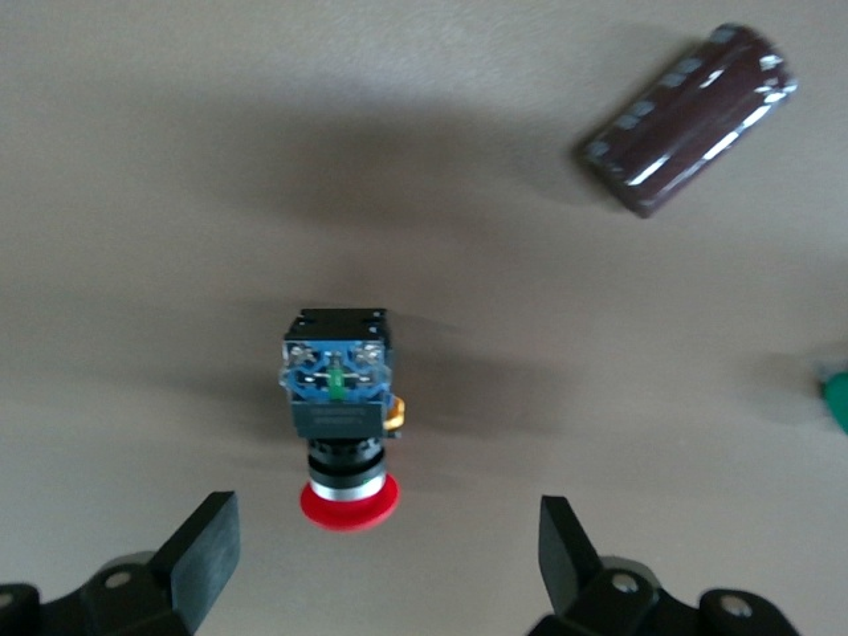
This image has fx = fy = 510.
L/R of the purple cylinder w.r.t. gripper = Right
